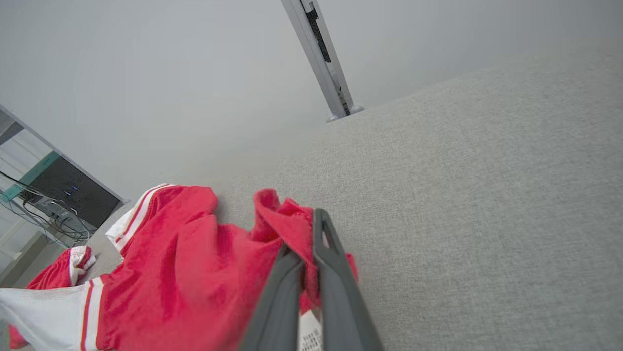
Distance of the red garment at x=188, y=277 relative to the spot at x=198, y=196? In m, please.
about 0.153 metres
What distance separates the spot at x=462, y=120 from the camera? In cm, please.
about 28.4 centimetres
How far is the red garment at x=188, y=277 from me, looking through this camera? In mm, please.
about 207 millimetres
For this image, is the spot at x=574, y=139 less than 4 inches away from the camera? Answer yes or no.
no
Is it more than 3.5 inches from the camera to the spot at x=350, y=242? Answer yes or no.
yes
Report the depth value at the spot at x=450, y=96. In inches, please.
about 13.3 inches
